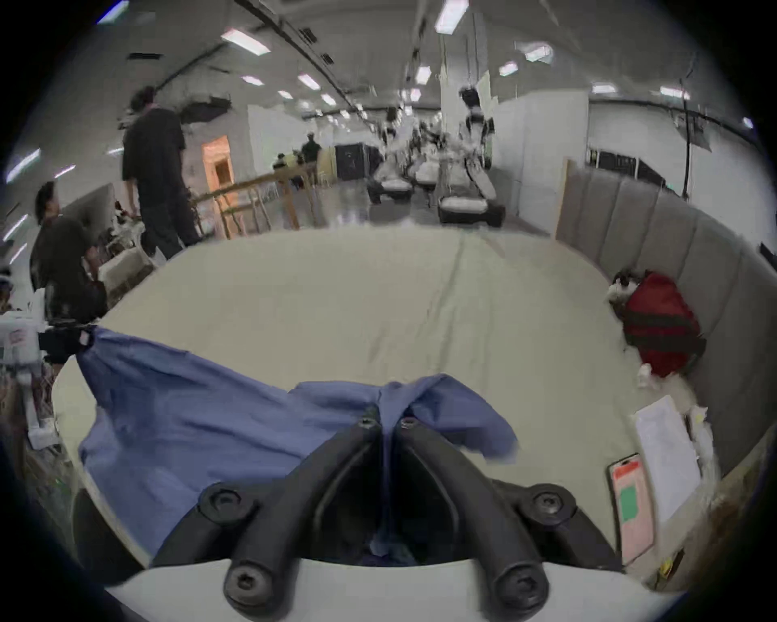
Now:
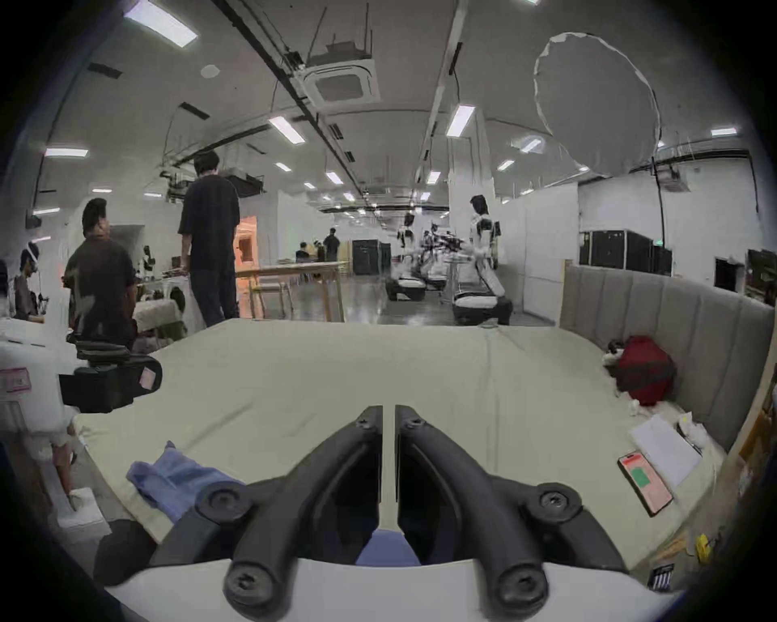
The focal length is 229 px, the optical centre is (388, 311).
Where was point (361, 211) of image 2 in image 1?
[344, 115]
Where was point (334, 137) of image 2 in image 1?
[306, 42]
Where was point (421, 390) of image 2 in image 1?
[346, 313]
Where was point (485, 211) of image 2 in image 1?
[476, 105]
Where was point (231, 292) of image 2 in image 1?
[190, 223]
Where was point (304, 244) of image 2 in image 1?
[281, 156]
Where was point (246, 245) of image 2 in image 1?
[223, 167]
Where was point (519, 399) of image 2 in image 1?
[484, 335]
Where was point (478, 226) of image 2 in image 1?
[468, 119]
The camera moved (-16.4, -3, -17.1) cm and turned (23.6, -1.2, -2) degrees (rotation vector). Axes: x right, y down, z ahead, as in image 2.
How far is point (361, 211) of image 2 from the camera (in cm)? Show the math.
Same point in image 1: (344, 115)
Lens distortion: too large to triangulate
Depth by eye ≈ 786.9 cm
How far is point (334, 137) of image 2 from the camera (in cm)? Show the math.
Same point in image 1: (306, 42)
Lens distortion: too large to triangulate
Depth by eye ≈ 606.7 cm
